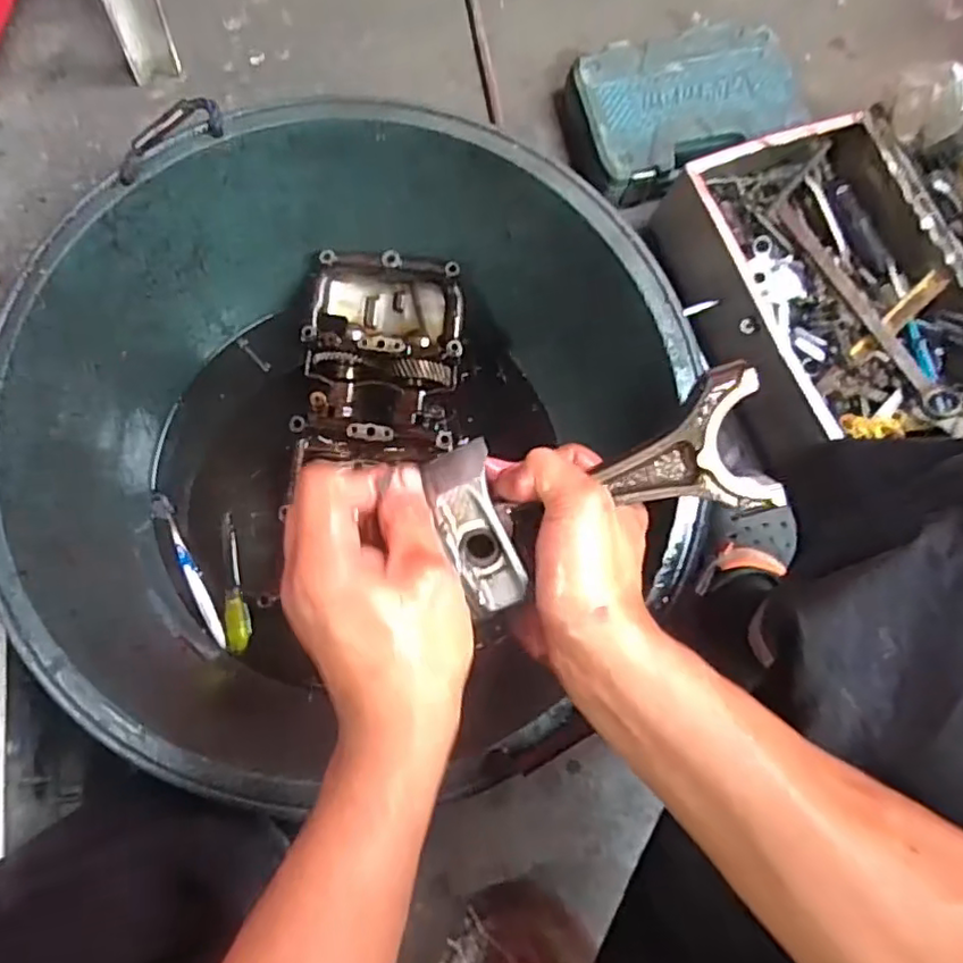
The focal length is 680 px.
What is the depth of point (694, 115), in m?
0.858
